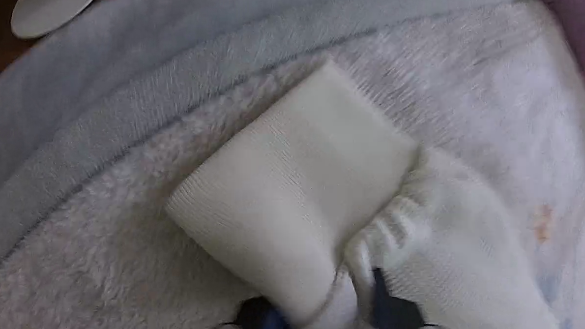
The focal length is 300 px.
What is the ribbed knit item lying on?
A fuzzy grey blanket
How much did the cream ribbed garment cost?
The photo can't show what the cream ribbed garment cost.
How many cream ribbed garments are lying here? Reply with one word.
One
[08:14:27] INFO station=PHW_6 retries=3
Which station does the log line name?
The log line names station PHW_6.
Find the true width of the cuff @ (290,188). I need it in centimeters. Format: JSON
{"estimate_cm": 6.3}
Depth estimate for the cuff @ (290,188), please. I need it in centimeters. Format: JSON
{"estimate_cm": 11.7}
